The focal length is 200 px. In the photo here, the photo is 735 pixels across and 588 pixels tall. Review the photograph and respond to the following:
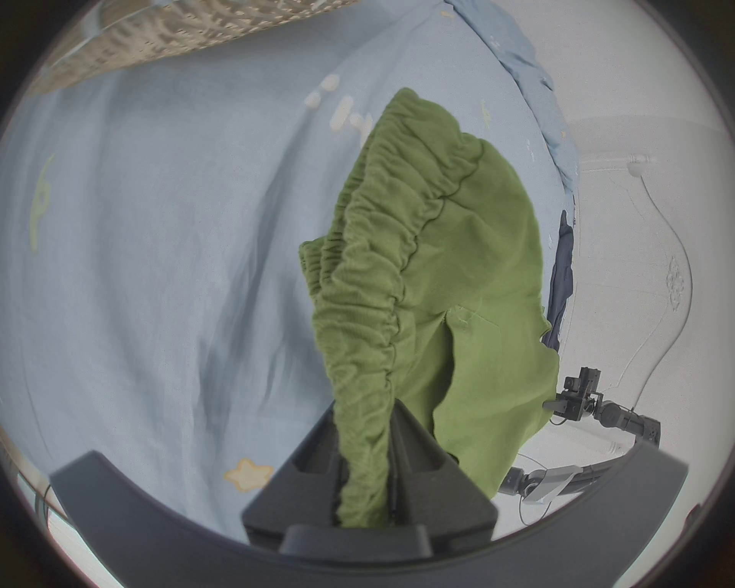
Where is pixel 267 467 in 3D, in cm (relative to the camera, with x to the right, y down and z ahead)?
(-6.8, 11.9, 10.1)

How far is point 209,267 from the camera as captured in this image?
0.244 feet

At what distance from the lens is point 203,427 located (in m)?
0.08

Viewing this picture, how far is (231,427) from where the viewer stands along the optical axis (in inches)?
3.42

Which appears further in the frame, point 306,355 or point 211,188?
point 306,355

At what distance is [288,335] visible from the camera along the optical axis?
10.0 centimetres

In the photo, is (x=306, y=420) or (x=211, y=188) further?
(x=306, y=420)

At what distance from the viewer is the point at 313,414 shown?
0.374 ft

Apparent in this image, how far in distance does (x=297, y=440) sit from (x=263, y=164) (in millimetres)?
163

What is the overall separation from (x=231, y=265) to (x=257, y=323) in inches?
1.19

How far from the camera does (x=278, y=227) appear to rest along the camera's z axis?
0.09 m

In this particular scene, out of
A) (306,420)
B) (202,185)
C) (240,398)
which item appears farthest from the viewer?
(306,420)

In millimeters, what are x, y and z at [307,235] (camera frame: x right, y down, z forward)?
(-30, -30, 97)

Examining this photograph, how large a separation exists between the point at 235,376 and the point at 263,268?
58 mm

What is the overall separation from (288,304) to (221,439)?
9.3cm

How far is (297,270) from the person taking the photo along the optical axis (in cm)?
9.7

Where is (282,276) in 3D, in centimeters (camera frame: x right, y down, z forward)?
(-4.2, -0.9, 9.4)

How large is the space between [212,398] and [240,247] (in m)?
0.08

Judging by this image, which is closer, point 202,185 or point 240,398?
point 202,185

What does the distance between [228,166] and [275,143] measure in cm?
2.6

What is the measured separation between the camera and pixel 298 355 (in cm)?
10.4

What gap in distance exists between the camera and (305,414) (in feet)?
0.36

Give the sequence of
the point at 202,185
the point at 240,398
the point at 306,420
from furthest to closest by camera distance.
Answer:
the point at 306,420 > the point at 240,398 > the point at 202,185
